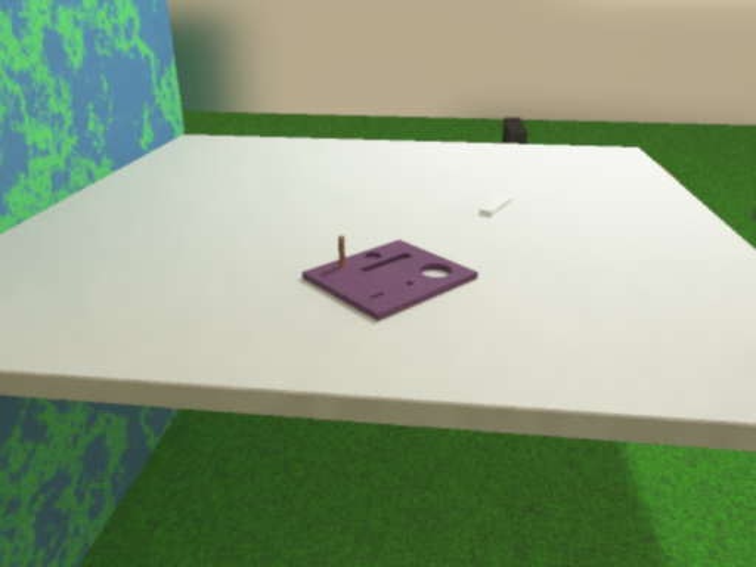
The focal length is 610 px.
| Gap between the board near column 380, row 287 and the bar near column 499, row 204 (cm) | 18.4 |
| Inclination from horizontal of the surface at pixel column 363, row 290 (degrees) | 0 |
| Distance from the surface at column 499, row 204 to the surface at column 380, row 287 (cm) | 36.1 |
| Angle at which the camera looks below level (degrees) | 26 |
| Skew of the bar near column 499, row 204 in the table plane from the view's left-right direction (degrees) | 58 |
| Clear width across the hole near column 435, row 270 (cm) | 4.1 |
